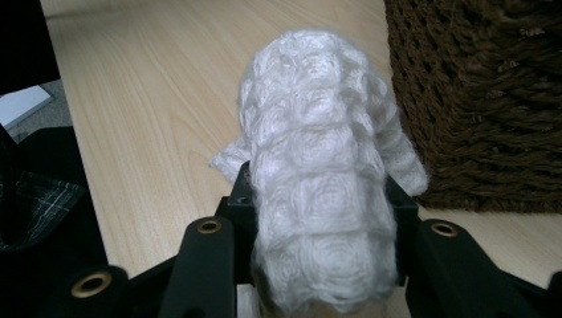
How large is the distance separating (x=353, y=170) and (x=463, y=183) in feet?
0.32

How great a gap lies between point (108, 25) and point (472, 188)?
1.197ft

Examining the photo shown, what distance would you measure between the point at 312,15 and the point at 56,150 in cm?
28.6

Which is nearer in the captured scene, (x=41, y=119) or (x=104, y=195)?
(x=104, y=195)

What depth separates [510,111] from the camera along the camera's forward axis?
0.10 metres

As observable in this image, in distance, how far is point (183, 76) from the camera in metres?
0.24

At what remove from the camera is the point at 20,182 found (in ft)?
0.86

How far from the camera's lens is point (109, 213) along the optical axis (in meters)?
0.17

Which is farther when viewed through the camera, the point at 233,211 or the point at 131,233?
the point at 131,233

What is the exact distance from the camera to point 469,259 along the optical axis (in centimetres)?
5.9

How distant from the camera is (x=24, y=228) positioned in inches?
9.43

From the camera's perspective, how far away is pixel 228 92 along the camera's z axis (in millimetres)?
224

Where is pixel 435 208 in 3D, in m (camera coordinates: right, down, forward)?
(0.082, 0.026, 0.151)

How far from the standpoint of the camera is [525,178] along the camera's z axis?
0.13 metres

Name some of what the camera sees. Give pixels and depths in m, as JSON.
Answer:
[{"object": "white cloth", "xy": [322, 186], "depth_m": 0.067}]

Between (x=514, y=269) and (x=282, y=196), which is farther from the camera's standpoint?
(x=514, y=269)

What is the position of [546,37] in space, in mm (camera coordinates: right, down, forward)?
(73, -33, 79)

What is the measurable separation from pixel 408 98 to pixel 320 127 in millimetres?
108
